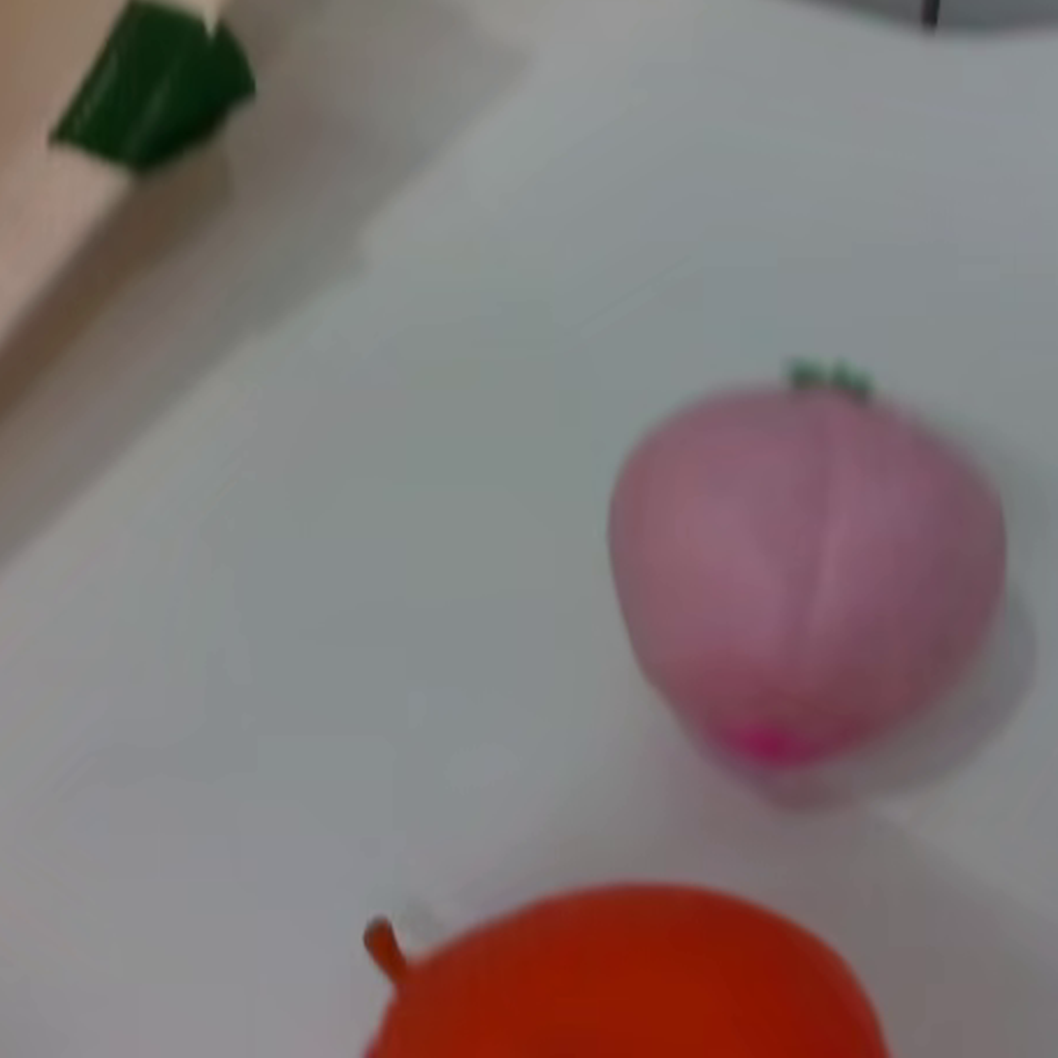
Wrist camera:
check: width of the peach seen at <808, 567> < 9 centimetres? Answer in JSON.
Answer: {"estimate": true}
